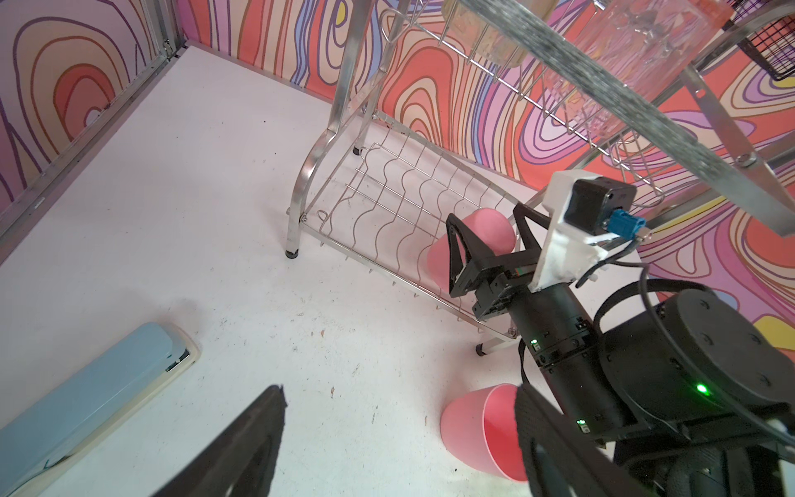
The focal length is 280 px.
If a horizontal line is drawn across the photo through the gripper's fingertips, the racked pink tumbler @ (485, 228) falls above it.
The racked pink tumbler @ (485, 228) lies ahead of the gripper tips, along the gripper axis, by 22.8 cm.
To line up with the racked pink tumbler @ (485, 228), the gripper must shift right.
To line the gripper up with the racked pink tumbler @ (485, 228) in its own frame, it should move 10.2 cm right and 3.9 cm down.
